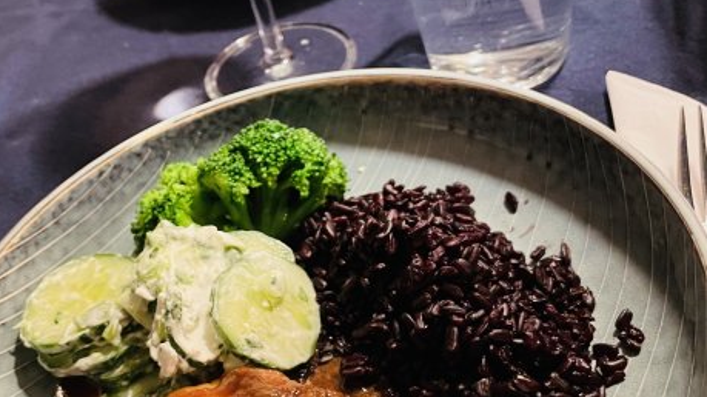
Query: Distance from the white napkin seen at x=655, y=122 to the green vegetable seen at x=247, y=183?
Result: About 14.9 cm
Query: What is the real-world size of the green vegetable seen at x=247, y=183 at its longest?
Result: About 7.8 cm
